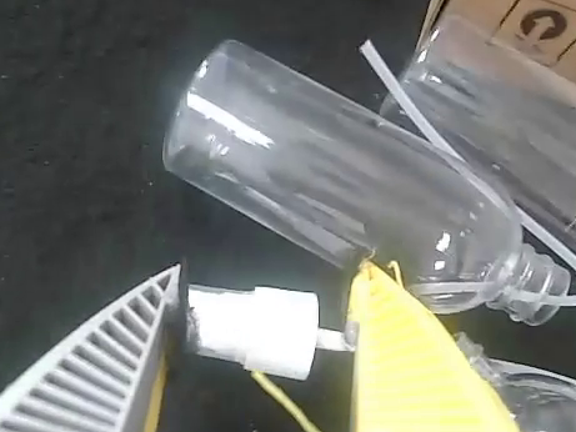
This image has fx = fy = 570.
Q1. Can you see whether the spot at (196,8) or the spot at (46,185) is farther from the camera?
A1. spot at (196,8)

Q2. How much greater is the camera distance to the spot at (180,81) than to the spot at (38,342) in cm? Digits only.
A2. 3.5

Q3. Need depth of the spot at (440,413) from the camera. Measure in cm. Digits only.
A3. 9.1

